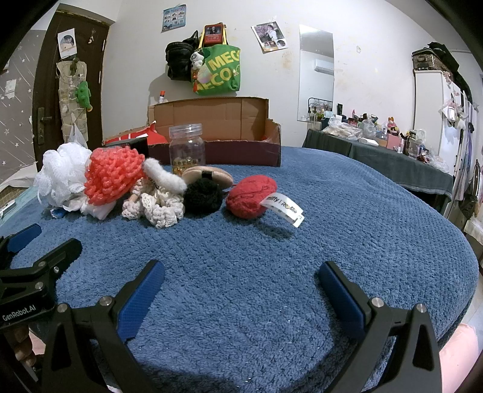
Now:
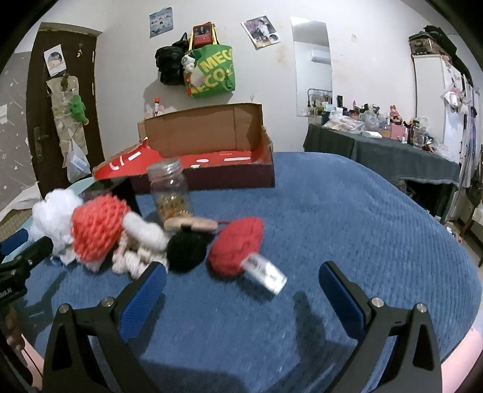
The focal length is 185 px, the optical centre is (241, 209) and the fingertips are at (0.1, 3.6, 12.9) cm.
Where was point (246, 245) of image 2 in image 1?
[265, 188]
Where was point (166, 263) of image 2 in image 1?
[182, 208]
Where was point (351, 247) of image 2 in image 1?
[354, 210]
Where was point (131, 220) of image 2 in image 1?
[152, 162]
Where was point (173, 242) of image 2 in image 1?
[193, 186]
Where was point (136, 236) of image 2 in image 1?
[157, 176]
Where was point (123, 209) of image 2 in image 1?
[142, 160]
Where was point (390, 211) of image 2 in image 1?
[386, 193]
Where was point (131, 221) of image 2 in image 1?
[153, 162]
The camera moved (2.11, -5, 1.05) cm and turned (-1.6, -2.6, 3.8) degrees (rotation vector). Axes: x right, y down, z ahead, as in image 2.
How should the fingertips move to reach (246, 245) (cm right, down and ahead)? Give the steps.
In image 1: (265, 188)
Lens distortion: small
Corrected for the turn = (265, 188) rotated by (1.6, 2.6, -3.8) degrees = (272, 181)
Disparity in y = 181 - 245 = -64 px
Pixels from centre = 181 - 209 = -28 px
Depth = (focal length * move down - pixels from centre * move ahead) / disparity = (185 * (-5) - (-28) * 1.05) / (-64) = (-925 - (-29.4)) / (-64) = -895.6 / (-64) = 14.0 cm
Right of the camera = (x - centre x) * depth / focal length = (246 - 241) * 14.0 / 185 = 0.4 cm
Down from the camera = (y - centre y) * depth / focal length = (245 - 209) * 14.0 / 185 = 2.7 cm
Offset = (right, down, depth) - fingertips = (0.4, 2.7, 14.0) - (0.1, 3.6, 12.9) = (0.3, -0.9, 1.1) cm
Between the fingers? maybe
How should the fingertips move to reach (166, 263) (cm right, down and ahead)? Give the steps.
In image 1: (182, 208)
Lens distortion: too large to triangulate
Depth ~ 14.6 cm
Right of the camera ~ -6.5 cm
Down from the camera ~ 4.7 cm
Offset = (right, down, depth) - fingertips = (-6.5, 4.7, 14.6) - (0.1, 3.6, 12.9) = (-6.6, 1.1, 1.7) cm
Between the fingers? no
